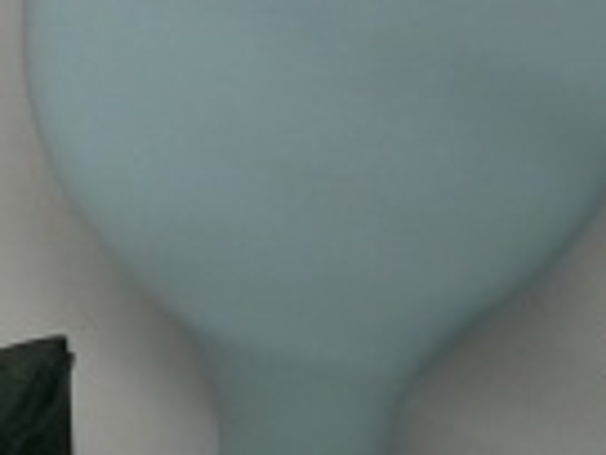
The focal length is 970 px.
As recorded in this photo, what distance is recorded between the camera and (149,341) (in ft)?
0.448

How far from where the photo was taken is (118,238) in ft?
0.348

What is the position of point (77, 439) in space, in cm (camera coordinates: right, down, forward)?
(-3.2, 3.0, 13.5)

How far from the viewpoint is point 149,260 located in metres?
0.105

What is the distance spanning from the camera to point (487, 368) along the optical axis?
0.137 m

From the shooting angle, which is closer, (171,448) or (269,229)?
(269,229)

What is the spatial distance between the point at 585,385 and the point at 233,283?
60mm

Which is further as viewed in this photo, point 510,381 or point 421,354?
point 510,381

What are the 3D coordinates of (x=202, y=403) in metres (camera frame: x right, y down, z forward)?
(-0.014, 0.025, 0.136)

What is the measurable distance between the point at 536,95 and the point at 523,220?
0.49 inches

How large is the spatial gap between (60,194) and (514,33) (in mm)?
70

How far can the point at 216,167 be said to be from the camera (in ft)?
0.335

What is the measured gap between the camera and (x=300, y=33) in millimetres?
100

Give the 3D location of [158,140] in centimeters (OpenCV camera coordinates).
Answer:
(-1.5, -0.9, 10.3)

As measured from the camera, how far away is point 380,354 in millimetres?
103

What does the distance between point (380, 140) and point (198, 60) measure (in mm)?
20

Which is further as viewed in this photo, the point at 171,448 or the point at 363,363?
the point at 171,448

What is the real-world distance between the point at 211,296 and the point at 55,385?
2.2cm

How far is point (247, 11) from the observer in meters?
0.101

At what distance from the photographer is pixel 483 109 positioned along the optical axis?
100mm
